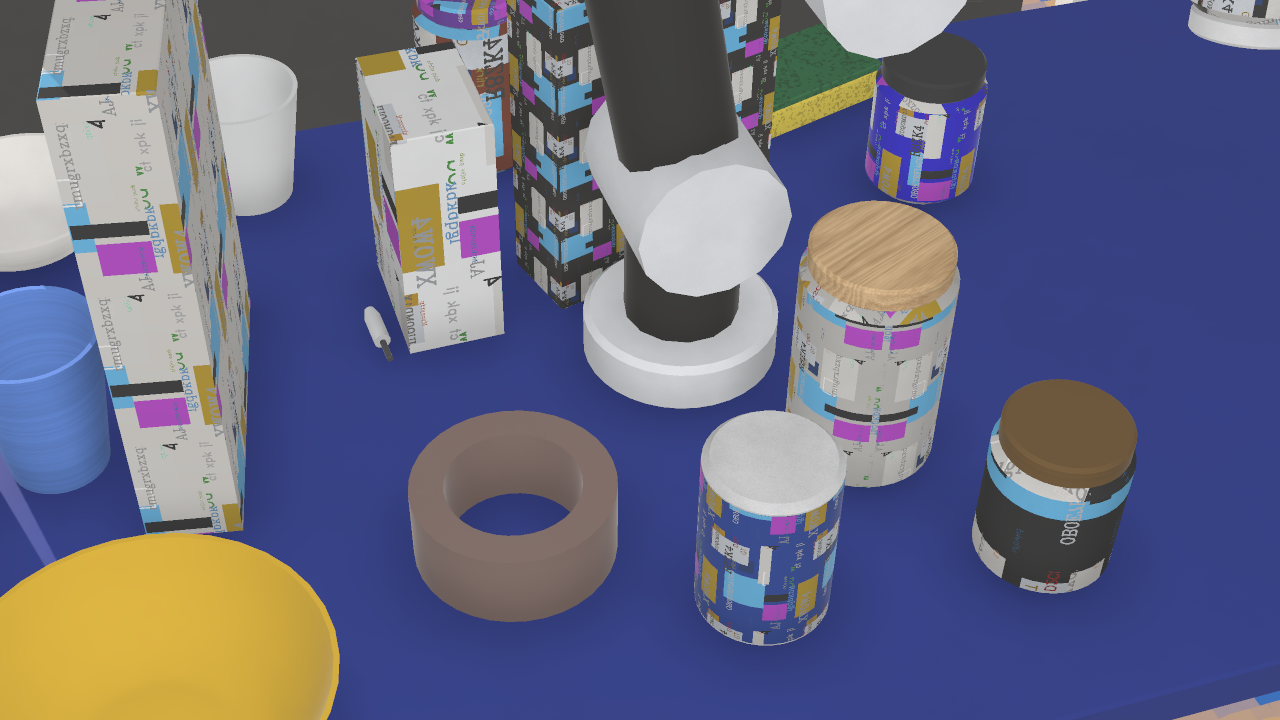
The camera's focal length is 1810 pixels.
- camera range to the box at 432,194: 106 centimetres
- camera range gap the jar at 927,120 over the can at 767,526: 30 centimetres
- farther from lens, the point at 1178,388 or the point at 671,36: the point at 1178,388
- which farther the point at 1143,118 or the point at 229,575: the point at 1143,118
